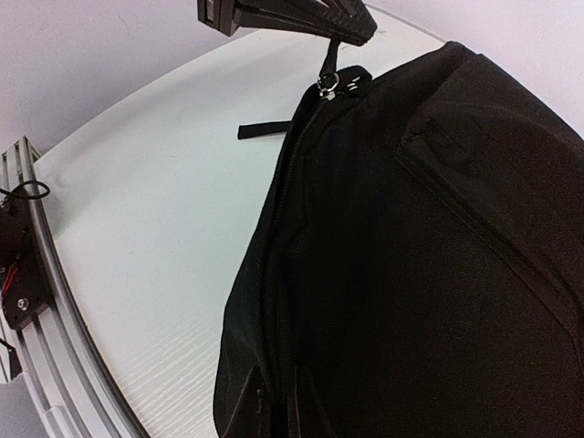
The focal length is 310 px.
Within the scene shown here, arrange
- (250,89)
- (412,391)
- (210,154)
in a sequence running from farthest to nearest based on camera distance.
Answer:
(250,89) > (210,154) > (412,391)

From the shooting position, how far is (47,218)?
32.4 cm

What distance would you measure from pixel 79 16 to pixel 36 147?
8.53 inches

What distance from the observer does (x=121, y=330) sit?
25.7cm

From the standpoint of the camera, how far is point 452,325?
19.1cm

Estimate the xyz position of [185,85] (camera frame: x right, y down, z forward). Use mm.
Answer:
(-151, -203, 430)

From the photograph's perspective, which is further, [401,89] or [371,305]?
[401,89]

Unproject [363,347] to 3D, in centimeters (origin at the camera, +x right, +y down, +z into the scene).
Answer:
(5.1, 8.4, 19.2)

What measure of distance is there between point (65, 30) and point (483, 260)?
0.55 metres

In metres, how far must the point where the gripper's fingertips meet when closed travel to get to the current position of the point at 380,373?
0.12

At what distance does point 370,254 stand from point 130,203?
0.26m

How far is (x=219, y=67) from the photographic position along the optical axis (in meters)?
0.45

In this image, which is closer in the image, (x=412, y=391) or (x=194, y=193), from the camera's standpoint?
(x=412, y=391)

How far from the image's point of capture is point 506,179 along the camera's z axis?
23.0cm

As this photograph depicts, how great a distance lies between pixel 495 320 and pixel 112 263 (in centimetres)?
35.0

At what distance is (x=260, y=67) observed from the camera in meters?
0.44

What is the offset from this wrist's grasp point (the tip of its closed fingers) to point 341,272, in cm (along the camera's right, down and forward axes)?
(3.7, -1.5, 11.9)

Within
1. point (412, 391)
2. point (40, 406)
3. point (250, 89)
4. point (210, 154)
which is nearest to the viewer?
point (412, 391)

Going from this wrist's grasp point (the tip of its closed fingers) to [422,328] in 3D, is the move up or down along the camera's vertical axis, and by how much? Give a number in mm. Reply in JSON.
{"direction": "down", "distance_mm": 23}

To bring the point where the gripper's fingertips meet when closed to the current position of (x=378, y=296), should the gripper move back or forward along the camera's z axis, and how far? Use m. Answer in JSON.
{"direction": "forward", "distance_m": 0.113}

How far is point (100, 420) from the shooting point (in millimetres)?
205

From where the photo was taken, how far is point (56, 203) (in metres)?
0.33

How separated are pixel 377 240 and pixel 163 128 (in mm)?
312

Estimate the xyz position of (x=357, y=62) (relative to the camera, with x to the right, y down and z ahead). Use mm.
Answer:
(112, -245, 441)

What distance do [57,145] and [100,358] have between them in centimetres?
33.9

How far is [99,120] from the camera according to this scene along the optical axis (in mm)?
409
